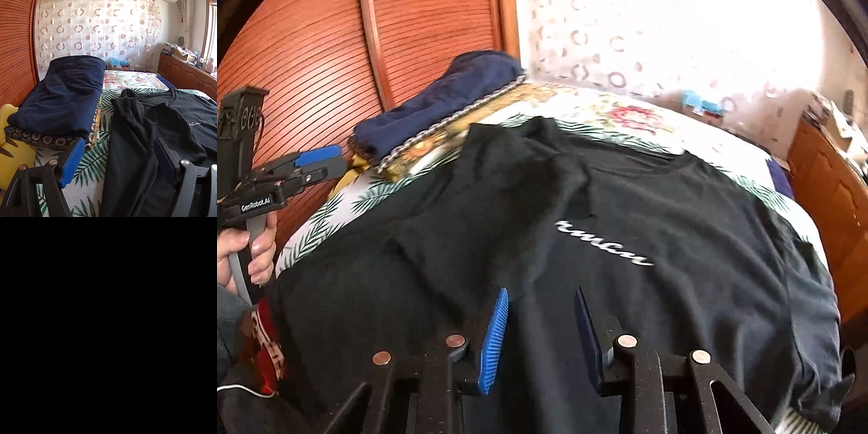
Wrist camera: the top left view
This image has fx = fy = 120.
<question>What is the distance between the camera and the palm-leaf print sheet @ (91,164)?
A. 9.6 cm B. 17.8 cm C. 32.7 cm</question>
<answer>B.</answer>
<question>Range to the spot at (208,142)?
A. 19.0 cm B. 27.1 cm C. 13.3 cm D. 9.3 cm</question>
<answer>A.</answer>
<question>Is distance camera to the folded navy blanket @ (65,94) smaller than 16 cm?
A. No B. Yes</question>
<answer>A.</answer>
